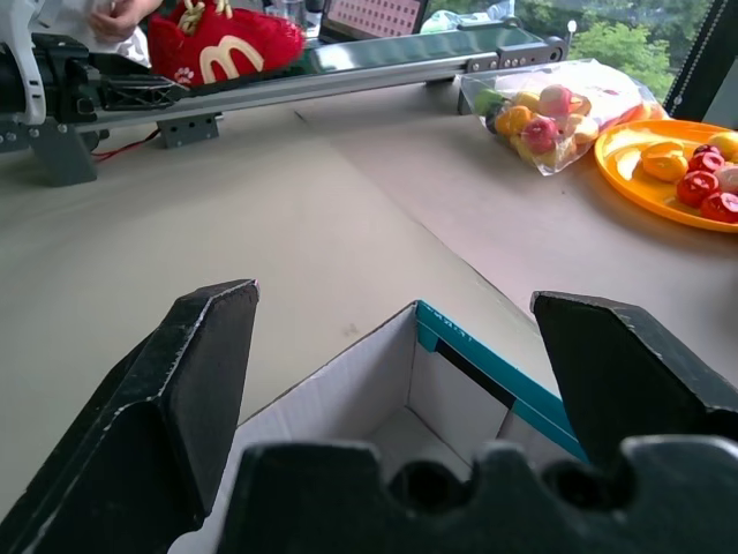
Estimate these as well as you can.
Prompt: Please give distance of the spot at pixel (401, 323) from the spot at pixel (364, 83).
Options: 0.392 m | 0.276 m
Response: 0.392 m

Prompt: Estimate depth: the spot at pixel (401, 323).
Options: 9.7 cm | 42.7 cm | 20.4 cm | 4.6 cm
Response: 20.4 cm

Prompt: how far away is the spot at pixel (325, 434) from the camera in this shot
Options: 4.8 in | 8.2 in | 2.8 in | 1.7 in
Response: 8.2 in

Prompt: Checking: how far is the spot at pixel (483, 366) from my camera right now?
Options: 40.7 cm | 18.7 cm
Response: 18.7 cm

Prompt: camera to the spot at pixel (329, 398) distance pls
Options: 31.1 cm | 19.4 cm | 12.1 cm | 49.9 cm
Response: 19.4 cm

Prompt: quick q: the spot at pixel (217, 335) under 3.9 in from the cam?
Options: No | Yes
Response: Yes

